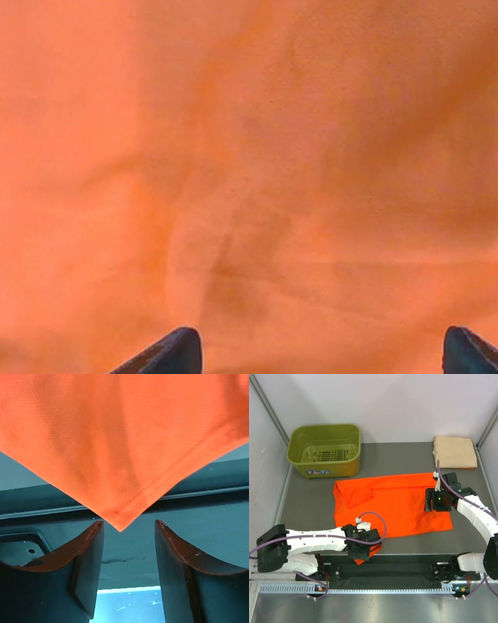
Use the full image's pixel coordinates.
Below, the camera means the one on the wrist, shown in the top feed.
Depth estimate for the orange cloth at (305, 111), please. (in inches) Digits only.
8.2

